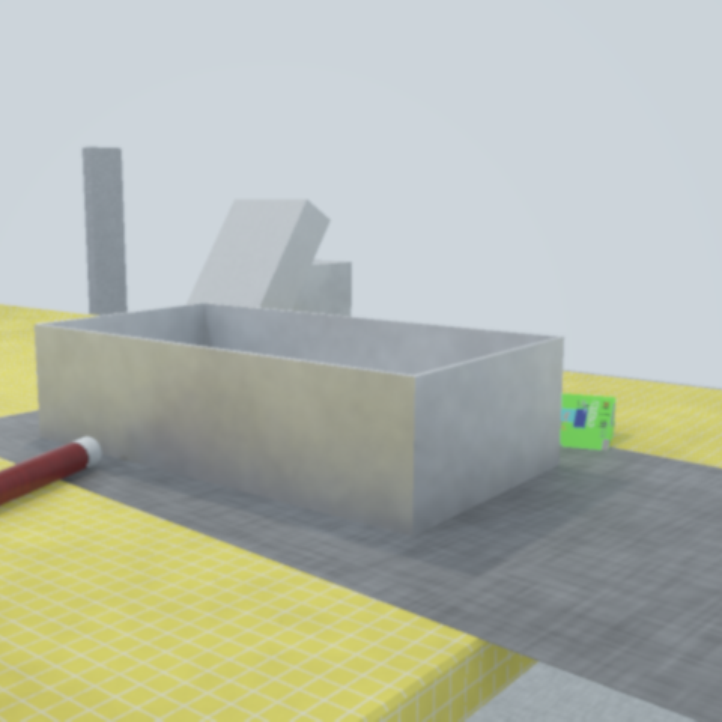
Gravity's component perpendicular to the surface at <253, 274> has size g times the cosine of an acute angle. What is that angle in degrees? 57
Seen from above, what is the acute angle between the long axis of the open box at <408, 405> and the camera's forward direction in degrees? 54
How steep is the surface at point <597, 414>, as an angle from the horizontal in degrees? 25
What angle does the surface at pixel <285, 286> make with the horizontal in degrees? 90
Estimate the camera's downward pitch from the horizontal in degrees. 10
